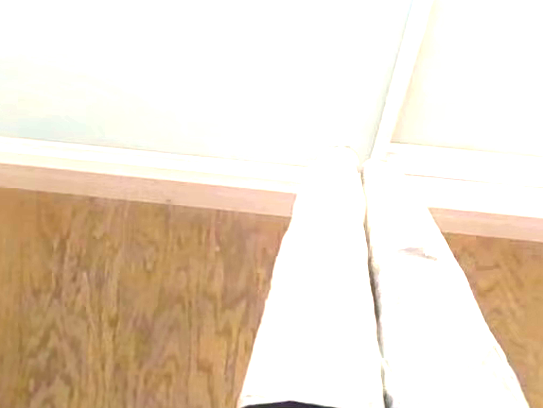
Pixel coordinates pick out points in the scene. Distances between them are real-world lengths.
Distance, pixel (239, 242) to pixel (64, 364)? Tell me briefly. 9.0 inches or so.
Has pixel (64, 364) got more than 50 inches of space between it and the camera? no
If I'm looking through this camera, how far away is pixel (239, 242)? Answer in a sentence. It's about 30.8 inches away.
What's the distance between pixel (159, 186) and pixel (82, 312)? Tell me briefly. Roughly 6.4 inches in a straight line.
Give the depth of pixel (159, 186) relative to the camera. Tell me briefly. About 30.8 inches from the camera.
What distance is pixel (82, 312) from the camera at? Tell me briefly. Roughly 29.2 inches from the viewpoint.
